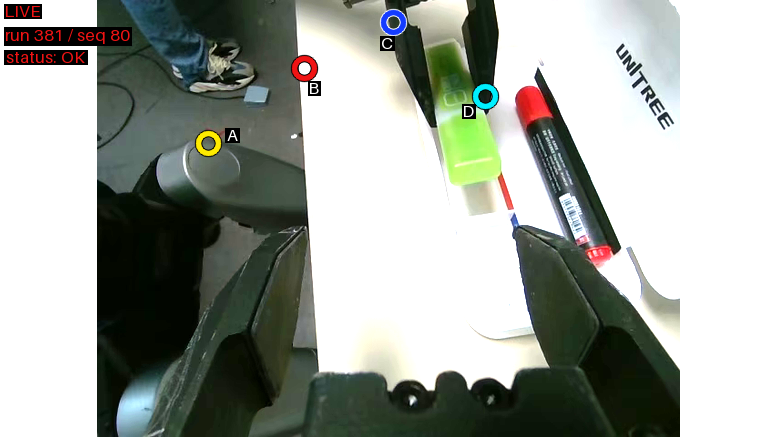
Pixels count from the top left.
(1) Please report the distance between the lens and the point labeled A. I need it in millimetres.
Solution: 400 mm
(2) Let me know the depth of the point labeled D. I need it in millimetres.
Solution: 194 mm
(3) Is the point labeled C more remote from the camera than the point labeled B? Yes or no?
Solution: no
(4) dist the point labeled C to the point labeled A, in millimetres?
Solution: 295 mm
